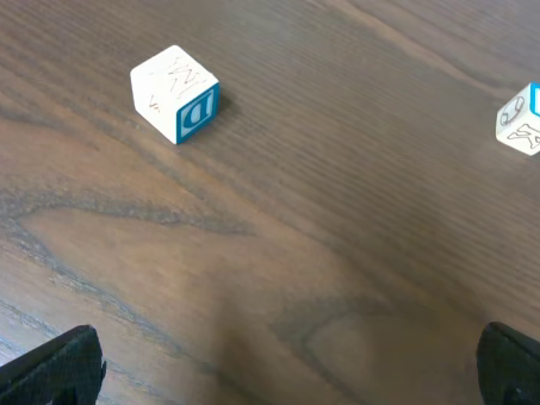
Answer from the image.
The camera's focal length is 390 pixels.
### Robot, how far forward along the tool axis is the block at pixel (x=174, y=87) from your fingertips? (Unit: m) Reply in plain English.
To be level with the block at pixel (x=174, y=87), the gripper must still advance 0.112m.

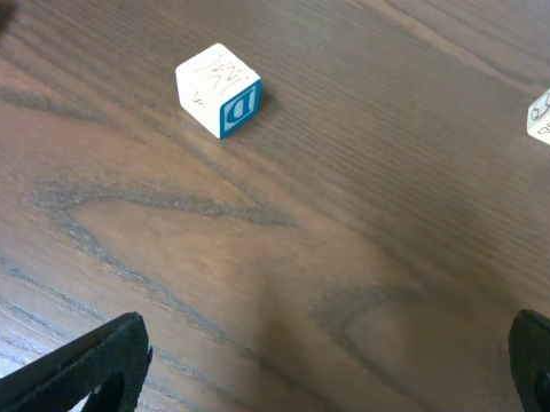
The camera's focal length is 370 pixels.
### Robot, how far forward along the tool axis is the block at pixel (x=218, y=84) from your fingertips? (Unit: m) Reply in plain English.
To be level with the block at pixel (x=218, y=84), the gripper must still advance 0.112m.

